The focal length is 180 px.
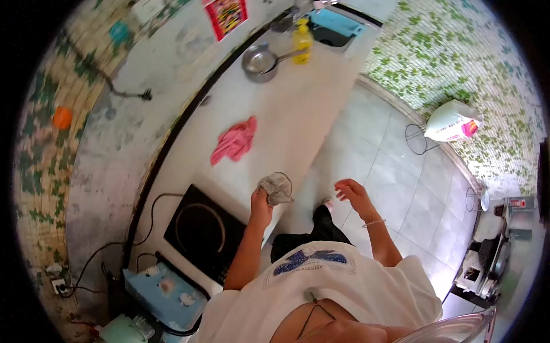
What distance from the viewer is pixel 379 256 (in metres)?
0.388

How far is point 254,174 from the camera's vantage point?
68.8 centimetres

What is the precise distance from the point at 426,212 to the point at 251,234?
1.992 metres

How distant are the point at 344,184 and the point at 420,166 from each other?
66.80 inches

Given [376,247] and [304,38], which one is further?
[304,38]

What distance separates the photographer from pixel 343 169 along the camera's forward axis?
1479mm

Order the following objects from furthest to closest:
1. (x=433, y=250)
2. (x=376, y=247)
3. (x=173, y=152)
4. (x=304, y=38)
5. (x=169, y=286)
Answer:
1. (x=433, y=250)
2. (x=173, y=152)
3. (x=304, y=38)
4. (x=169, y=286)
5. (x=376, y=247)

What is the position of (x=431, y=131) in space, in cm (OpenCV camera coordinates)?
(133.7, -45.6, 111.6)

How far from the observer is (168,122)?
0.610m

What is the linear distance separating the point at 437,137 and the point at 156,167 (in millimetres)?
2032

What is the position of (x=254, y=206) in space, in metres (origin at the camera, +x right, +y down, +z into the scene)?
(-0.069, 0.062, 0.438)

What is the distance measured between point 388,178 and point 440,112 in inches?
34.70

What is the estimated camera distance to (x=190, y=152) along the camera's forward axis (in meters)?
0.683

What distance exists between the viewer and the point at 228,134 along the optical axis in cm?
67.4

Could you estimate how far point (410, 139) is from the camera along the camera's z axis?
1.480m

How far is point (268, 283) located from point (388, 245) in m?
0.321

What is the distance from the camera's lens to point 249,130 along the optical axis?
0.677 metres

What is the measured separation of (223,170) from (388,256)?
0.641m

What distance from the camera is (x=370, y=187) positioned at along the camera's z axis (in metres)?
1.478

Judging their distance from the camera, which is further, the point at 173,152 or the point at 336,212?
the point at 336,212

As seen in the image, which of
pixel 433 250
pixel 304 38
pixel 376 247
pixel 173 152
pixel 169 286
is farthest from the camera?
pixel 433 250

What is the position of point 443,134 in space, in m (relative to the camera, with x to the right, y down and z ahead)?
(1.441, -0.425, 1.035)

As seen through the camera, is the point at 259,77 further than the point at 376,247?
Yes
